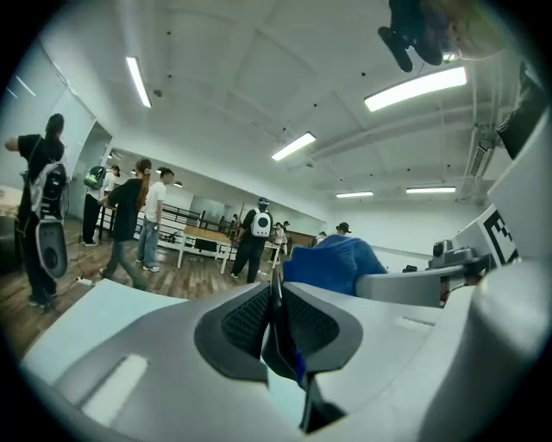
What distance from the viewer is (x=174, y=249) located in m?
2.833

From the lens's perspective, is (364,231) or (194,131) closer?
(194,131)

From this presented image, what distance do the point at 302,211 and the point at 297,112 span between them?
3382mm

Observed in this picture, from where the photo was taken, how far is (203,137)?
2.962 metres

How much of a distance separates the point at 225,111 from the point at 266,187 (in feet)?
8.378

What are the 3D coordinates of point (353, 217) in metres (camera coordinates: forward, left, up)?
(4.865, -3.189, 0.054)

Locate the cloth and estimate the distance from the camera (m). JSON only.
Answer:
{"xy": [333, 264], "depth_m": 0.112}

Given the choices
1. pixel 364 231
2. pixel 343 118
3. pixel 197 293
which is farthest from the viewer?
pixel 364 231

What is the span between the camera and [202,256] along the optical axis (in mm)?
3111

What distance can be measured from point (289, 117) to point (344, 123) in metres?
1.176

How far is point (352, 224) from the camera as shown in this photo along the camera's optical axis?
4826mm

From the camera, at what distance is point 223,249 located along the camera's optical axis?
405.2 centimetres

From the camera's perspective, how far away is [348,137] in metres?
2.313

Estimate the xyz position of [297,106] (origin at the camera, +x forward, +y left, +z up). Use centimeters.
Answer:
(209.7, -43.3, 222.4)

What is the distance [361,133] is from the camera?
205.0 centimetres

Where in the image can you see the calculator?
(278, 333)

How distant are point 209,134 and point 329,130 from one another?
310.4 centimetres

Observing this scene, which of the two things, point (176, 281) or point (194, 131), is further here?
point (194, 131)

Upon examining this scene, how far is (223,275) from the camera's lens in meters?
2.474
